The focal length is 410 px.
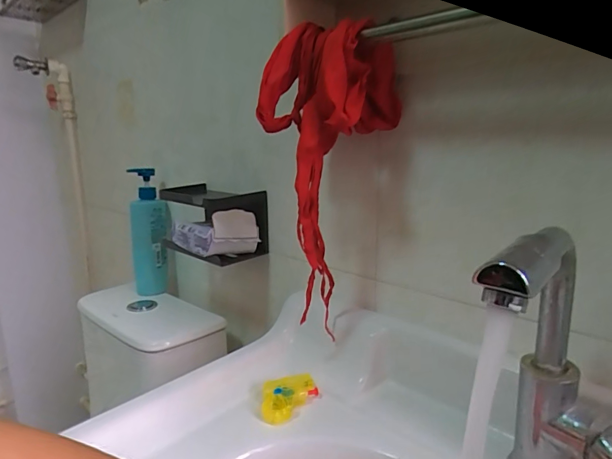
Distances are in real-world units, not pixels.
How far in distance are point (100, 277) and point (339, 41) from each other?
1.234 meters

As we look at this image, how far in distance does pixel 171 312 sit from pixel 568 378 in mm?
686

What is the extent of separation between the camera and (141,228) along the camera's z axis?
34.48 inches

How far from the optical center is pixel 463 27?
0.361 meters

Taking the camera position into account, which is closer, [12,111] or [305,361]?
[305,361]

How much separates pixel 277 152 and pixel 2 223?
1245 mm

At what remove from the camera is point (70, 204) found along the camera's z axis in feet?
4.447

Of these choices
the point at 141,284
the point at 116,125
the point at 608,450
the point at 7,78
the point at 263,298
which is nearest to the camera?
the point at 608,450

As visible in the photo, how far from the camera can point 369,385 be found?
50.2 centimetres

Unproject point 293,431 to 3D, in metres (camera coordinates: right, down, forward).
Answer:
(-0.014, 0.223, 0.447)

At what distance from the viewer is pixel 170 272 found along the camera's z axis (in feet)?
3.125

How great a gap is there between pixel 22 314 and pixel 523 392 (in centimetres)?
167.3

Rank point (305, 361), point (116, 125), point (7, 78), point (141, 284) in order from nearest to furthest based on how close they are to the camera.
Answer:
1. point (305, 361)
2. point (141, 284)
3. point (116, 125)
4. point (7, 78)

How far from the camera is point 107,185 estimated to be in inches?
47.93

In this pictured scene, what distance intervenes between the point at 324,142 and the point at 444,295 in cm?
23.2

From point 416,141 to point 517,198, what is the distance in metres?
0.131

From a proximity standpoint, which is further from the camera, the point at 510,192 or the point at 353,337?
the point at 353,337

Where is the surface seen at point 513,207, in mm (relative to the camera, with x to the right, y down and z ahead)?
(216, -22, 421)

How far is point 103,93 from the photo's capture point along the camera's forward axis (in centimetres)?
111.3

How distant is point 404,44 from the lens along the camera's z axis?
42.4cm

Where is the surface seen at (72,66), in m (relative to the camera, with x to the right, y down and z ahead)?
(-0.681, -0.474, 1.183)

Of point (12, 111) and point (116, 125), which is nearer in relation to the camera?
point (116, 125)

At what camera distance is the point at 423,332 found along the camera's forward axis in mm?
507
